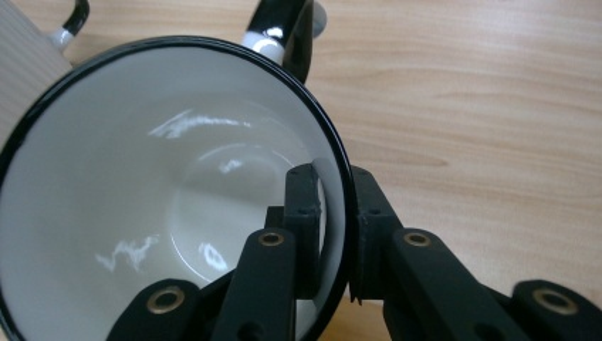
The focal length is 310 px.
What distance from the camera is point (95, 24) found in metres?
0.235

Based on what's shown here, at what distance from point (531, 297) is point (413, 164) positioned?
132 millimetres

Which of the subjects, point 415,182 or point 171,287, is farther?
point 415,182

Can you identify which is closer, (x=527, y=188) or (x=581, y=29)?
(x=527, y=188)

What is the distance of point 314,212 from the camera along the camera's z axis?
7.7 cm

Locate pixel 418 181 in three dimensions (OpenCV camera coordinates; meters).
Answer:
(0.068, 0.006, 0.177)

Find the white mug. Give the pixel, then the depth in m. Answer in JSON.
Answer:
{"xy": [163, 192], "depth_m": 0.131}

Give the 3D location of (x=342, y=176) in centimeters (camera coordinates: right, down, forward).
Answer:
(1.2, 0.2, 8.4)

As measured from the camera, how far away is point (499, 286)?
0.509 feet

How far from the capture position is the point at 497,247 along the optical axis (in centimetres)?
16.2

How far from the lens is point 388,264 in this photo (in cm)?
7.1

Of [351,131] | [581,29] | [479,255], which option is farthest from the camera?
[581,29]

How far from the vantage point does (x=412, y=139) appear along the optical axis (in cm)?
18.7

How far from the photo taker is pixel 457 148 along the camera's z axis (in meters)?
0.184

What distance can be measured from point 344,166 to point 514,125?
0.160 metres

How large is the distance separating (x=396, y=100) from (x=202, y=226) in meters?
0.141

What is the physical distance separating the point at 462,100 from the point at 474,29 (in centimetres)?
6.2

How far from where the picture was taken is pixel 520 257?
0.523 ft
